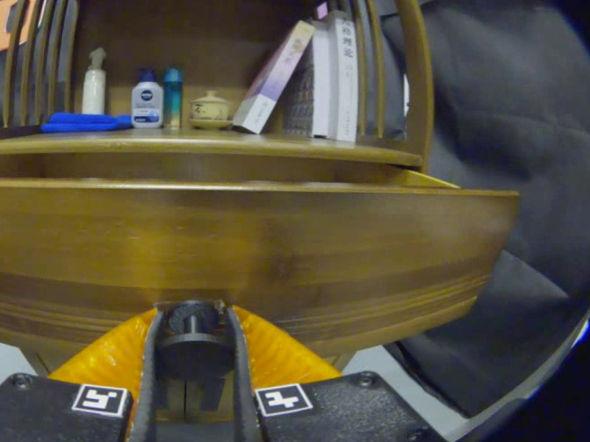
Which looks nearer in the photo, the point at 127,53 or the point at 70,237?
the point at 70,237

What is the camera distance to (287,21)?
0.51 metres

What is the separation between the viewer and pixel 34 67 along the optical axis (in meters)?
0.25

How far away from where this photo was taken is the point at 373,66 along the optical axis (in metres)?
0.41

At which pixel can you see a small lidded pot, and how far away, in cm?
(210, 109), 47.1 cm

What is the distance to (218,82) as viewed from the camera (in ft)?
1.70

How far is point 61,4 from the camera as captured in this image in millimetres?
246

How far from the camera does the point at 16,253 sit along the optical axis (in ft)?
0.32

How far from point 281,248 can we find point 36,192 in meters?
0.12

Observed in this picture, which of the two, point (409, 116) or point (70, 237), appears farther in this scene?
point (409, 116)

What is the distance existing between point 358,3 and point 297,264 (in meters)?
0.51

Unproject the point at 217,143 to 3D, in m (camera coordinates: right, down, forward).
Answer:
(-0.068, -0.081, 0.249)

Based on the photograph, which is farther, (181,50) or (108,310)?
(181,50)

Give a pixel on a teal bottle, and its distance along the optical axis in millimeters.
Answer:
[173,97], 481 millimeters

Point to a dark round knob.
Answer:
(193,323)

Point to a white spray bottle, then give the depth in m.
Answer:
(95, 83), 0.396 m

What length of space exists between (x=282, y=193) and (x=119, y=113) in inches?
21.27

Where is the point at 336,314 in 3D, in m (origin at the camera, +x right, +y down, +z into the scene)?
(0.031, 0.069, 0.179)

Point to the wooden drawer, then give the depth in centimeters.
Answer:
[191,247], 12.9 centimeters

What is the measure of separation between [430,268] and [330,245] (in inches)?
3.90

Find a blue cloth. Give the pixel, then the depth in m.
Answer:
(83,123), 0.343 m

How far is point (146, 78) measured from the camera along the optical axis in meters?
0.43

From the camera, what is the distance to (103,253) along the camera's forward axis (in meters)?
0.12
